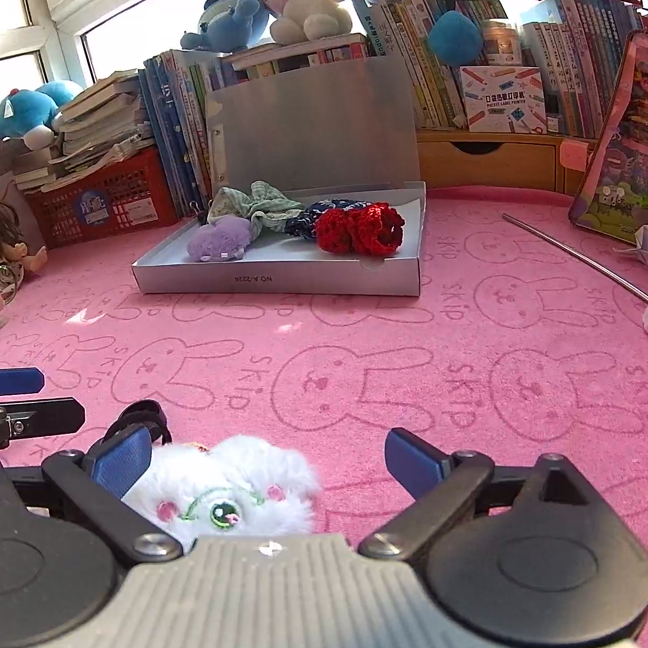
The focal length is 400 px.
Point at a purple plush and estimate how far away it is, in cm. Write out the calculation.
Position in the image: (224, 239)
Opposite edges: (191, 239), (251, 237)
Apparent size = √((251 − 191)² + (239 − 237)²) = 60 px
Real size ≈ 7.1 cm
Distance = focal length × real size ÷ apparent size = 400 × 7.1 ÷ 60 = 47.3 cm
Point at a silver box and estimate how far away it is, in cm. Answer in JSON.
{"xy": [277, 263], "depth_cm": 34.0}
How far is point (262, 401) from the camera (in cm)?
25.3
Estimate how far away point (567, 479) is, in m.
0.066
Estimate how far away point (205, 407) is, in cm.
25.9
